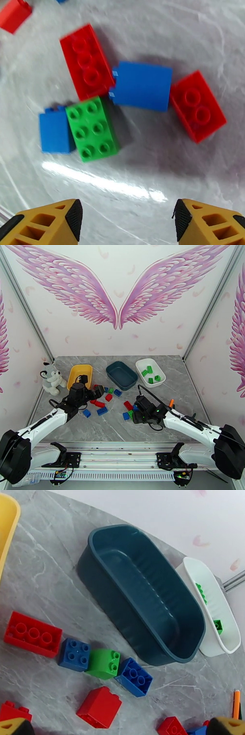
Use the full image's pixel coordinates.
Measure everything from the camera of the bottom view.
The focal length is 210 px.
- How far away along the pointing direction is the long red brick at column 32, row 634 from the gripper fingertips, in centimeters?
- The long red brick at column 32, row 634 is 13 cm ahead.
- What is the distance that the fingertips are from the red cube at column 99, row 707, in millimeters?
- roughly 131 mm
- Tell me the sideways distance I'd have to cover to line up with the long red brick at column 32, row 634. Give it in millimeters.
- Just about 101 mm left.
